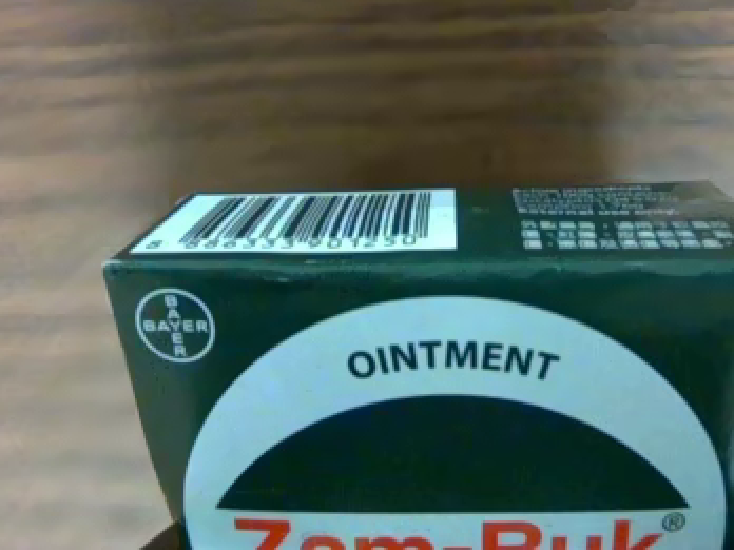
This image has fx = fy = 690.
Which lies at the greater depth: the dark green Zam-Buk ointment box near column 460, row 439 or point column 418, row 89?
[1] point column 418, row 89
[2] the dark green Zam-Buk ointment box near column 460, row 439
[1] point column 418, row 89
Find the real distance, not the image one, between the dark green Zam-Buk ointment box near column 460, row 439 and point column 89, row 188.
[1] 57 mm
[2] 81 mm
[2] 81 mm
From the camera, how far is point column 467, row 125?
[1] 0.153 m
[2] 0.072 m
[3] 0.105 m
[3] 0.105 m
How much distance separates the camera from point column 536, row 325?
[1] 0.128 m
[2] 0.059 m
[2] 0.059 m
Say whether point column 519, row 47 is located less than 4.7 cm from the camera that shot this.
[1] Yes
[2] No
[2] No
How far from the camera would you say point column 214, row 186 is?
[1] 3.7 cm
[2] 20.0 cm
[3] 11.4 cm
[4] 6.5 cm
[3] 11.4 cm
